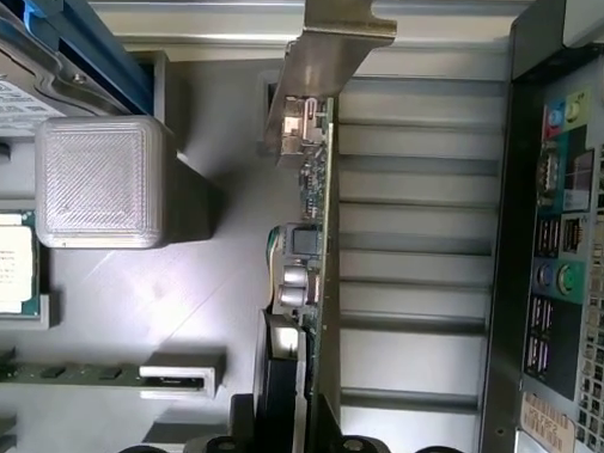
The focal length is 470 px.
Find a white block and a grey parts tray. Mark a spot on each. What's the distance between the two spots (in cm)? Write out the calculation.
White block: at (102, 181), depth ≈ 9.8 cm
Grey parts tray: at (221, 300), depth ≈ 23.9 cm
Difference across the image ≈ 4.8 cm
Depth difference = 23.9 − 9.8 = 14.1 cm
Straight-line distance = √(difference across the image² + depth difference²) = √(4.8² + 14.1²) = 14.9 cm
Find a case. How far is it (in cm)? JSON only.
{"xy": [568, 242], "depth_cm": 18.8}
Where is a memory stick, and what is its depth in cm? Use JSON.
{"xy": [66, 372], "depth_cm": 23.7}
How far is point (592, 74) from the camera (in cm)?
18.1
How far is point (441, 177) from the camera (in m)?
0.235
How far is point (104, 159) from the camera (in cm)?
9.8
